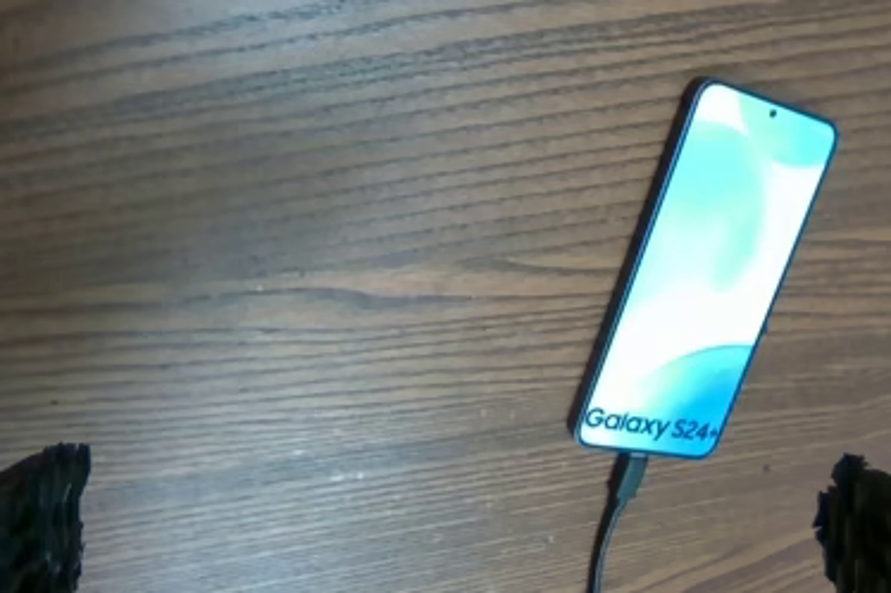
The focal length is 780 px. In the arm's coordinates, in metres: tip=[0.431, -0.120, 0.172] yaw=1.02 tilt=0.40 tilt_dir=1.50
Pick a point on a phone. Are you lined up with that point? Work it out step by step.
Phone: pixel (749, 146)
Where the gripper would land: (276, 190)
Error right in the picture ≈ 0.183 m
Error up in the picture ≈ 0.007 m
Picture right, in the arm's axes = (cos(yaw), sin(yaw)) = (cos(1.02), sin(1.02)) = (0.523, 0.852)
Picture up, in the arm's axes = (-sin(yaw), cos(yaw)) = (-0.852, 0.523)
Move = error right * picture right + error up * picture up = 0.183 * (0.523, 0.852) + 0.007 * (-0.852, 0.523) = (0.090, 0.160) m
New position = tip + move = (0.431, -0.120) + (0.090, 0.160) = (0.521, 0.040) m
Length of the move = sqrt(0.090^2 + 0.160^2) = 0.184 m
Lined up (within 0.02 m)? 0.184 >= 0.02, so no
